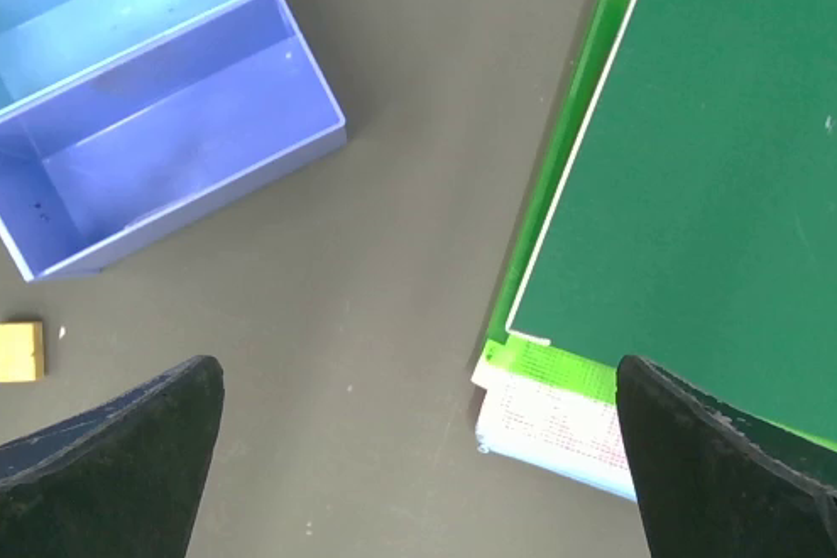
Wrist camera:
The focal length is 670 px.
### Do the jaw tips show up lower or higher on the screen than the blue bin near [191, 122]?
Lower.

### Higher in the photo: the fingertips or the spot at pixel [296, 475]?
The fingertips.

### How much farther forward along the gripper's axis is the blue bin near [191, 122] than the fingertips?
About 23.3 cm.

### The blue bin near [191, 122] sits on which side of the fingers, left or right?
Left.

